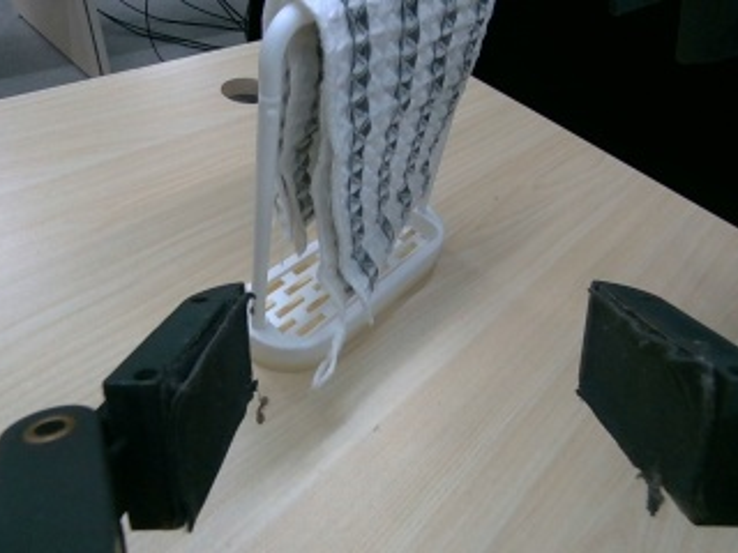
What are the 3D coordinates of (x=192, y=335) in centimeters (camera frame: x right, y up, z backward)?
(-2.3, -0.8, -6.5)

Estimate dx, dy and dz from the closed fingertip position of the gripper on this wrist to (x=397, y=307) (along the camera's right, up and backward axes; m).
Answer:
(0.008, -0.013, -0.220)

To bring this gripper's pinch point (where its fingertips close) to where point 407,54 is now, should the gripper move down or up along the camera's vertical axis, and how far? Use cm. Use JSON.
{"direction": "up", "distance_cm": 9.7}

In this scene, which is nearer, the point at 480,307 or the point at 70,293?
the point at 70,293

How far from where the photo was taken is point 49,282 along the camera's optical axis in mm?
301

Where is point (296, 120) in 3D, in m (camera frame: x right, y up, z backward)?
(-0.028, 0.061, -0.198)

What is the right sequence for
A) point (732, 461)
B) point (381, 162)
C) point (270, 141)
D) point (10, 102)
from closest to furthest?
point (732, 461) → point (270, 141) → point (381, 162) → point (10, 102)

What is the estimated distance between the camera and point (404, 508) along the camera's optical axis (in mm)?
247

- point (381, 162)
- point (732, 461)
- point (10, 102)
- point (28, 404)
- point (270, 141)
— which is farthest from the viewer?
point (10, 102)

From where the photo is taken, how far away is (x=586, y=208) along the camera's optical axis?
448 mm

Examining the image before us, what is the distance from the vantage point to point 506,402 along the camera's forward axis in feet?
0.976

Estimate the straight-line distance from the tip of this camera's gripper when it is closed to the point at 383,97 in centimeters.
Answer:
11.9

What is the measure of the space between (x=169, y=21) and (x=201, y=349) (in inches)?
86.59

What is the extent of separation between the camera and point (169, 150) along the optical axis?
15.90 inches

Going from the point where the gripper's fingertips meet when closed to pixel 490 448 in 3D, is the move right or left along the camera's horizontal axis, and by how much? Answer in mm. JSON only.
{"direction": "right", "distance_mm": 56}

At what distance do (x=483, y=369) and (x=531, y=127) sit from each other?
32.1cm

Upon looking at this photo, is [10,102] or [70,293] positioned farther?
[10,102]

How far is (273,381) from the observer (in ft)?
0.925

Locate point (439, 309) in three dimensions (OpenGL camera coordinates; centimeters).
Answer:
(4.8, -2.3, -33.9)

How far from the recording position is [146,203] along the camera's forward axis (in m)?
0.359

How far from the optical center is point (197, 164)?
0.398m

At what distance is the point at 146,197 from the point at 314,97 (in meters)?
0.219

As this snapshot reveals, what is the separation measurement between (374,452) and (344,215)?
0.432 feet

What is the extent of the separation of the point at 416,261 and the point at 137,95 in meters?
0.307

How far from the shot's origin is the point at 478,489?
0.259m

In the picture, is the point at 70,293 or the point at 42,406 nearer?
the point at 42,406

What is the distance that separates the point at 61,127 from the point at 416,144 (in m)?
0.308
